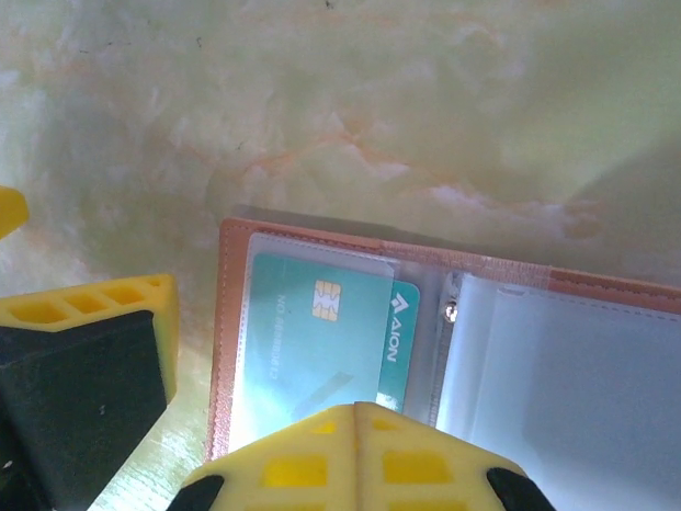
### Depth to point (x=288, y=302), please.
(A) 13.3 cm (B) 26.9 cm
(A) 13.3 cm

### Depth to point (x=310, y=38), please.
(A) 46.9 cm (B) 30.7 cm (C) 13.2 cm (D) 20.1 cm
(C) 13.2 cm

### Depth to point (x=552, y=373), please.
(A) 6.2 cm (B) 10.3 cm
(B) 10.3 cm

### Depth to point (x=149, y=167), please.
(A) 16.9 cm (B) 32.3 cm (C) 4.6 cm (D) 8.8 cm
(A) 16.9 cm

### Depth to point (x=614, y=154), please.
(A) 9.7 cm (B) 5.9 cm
(A) 9.7 cm

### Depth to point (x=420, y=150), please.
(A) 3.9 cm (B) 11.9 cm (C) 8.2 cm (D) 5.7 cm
(B) 11.9 cm

